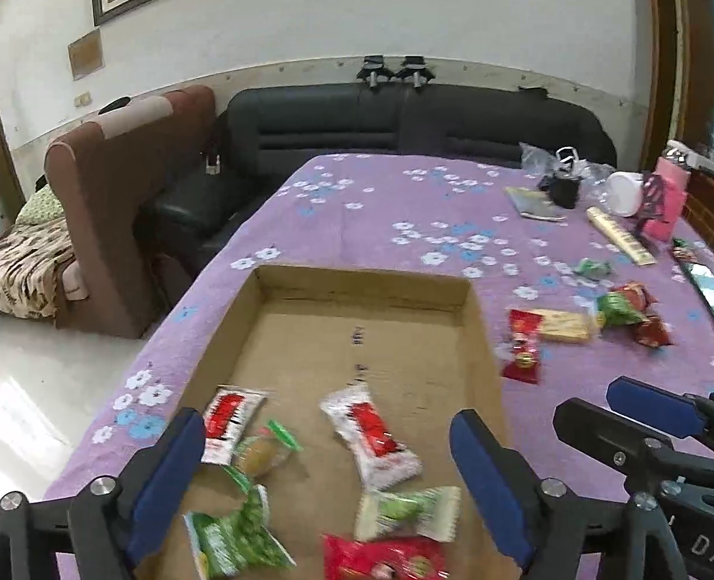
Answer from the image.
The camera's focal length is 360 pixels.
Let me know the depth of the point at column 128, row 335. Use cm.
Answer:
130 centimetres
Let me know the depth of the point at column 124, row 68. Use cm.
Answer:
149 centimetres
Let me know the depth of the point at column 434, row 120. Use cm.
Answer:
137 centimetres
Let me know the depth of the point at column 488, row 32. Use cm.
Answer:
128 centimetres
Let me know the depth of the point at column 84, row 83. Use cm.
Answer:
152 centimetres
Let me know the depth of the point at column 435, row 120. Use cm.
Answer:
137 centimetres
